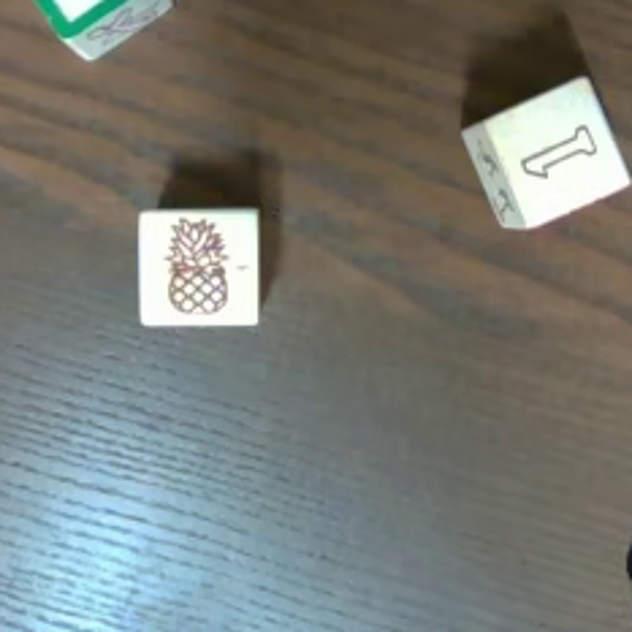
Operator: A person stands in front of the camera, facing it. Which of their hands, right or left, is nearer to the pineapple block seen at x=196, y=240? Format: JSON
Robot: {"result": "right"}
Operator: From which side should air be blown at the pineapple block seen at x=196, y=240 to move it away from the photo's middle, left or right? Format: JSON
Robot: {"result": "right"}
